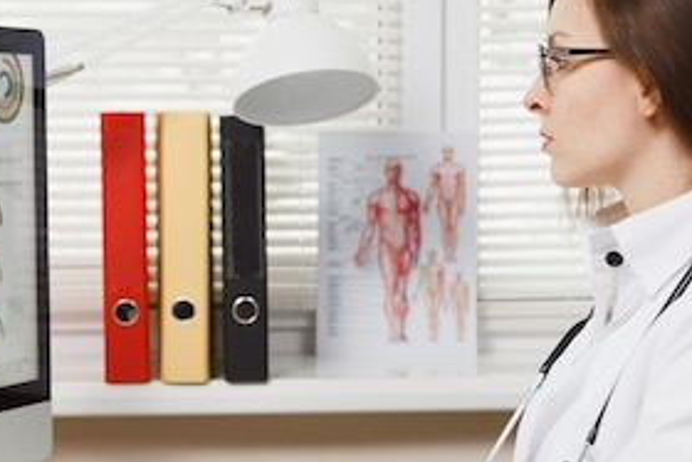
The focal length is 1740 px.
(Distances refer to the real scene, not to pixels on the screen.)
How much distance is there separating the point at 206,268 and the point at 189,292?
4 cm

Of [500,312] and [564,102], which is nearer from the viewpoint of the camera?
[564,102]

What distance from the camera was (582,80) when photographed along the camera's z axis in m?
1.64

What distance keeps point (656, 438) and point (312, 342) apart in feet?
4.21

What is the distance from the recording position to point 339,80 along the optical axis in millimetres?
2122

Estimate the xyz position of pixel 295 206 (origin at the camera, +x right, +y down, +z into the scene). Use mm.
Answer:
(-76, -37, 2599)

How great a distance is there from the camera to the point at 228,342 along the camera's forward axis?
7.82 ft

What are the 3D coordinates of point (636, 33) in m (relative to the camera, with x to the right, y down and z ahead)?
(0.27, -0.18, 1.61)

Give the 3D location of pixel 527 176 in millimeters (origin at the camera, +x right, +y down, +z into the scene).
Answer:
(276, -82, 2640)

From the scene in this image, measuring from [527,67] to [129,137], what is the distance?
2.17 feet

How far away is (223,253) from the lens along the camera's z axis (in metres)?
2.35

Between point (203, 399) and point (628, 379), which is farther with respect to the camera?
point (203, 399)

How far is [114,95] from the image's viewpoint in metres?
2.57

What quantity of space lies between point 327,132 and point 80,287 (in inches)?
16.9

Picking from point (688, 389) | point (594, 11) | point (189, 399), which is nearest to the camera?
point (688, 389)

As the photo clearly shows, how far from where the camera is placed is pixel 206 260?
2343 millimetres

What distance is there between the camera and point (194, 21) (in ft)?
8.42

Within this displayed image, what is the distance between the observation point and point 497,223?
104 inches

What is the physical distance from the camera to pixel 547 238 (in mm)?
2650

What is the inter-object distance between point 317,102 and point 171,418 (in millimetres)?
560

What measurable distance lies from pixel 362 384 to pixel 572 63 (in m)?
0.85

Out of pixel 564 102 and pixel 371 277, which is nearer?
pixel 564 102

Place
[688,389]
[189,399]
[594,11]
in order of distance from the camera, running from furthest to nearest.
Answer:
[189,399]
[594,11]
[688,389]
